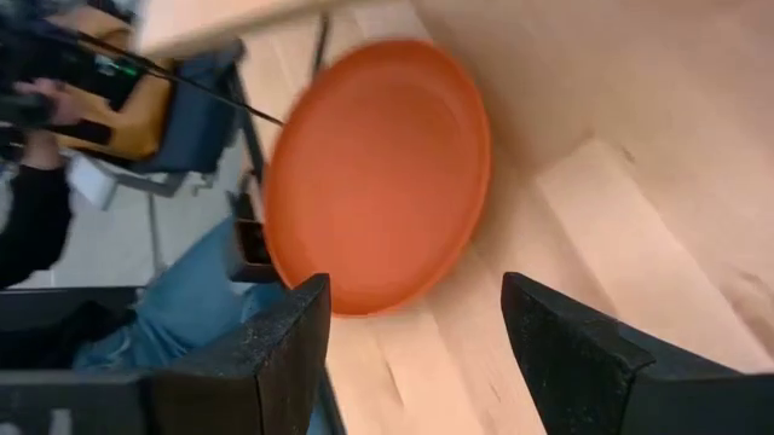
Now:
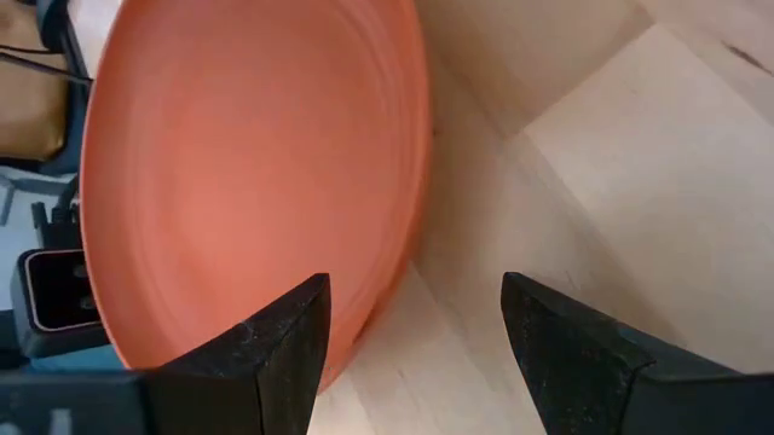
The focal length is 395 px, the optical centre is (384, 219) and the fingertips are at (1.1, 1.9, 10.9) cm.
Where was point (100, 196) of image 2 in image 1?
[278, 187]
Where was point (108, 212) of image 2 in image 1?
[278, 198]
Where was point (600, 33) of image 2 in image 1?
[575, 135]
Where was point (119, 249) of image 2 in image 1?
[283, 221]
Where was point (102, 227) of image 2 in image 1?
[277, 206]
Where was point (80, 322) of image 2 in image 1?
[265, 263]
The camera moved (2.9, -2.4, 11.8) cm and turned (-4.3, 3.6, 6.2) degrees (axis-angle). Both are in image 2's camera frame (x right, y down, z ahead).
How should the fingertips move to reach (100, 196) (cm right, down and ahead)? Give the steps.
Match in image 1: (278, 187)
Lens distortion: small
Corrected for the turn = (278, 187) rotated by (4.3, -3.6, -6.2) degrees = (245, 169)
Parallax in x = 245 − 100 = 145 px
Pixels from centre = 245 − 384 = -139 px
Depth = (focal length × move right − pixels from centre × move ahead) ÷ parallax = (395 × 2.9 − (-139) × 11.8) ÷ 145 = (1145.5 − (-1640.2)) ÷ 145 = 2785.7 ÷ 145 = 19.2 cm
Right of the camera ≈ -14.0 cm
Down from the camera ≈ -1.1 cm
From the fingertips = (right, down, depth) − fingertips = (-14.0, -1.1, 19.2) − (1.1, 1.9, 10.9) = (-15.1, -3.0, 8.3) cm
Between the fingers? no
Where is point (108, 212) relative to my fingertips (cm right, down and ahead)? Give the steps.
Match in image 1: (278, 198)
Lens distortion: small
Corrected for the turn = (278, 198) rotated by (4.3, -3.6, -6.2) degrees = (247, 181)
Parallax in x = 247 − 108 = 139 px
Pixels from centre = 247 − 384 = -137 px
Depth = (focal length × move right − pixels from centre × move ahead) ÷ parallax = (395 × 2.9 − (-137) × 11.8) ÷ 139 = (1145.5 − (-1616.6)) ÷ 139 = 2762.1 ÷ 139 = 19.9 cm
Right of the camera ≈ -14.1 cm
Down from the camera ≈ -0.4 cm
From the fingertips = (right, down, depth) − fingertips = (-14.1, -0.4, 19.9) − (1.1, 1.9, 10.9) = (-15.2, -2.3, 9.0) cm
Between the fingers? no
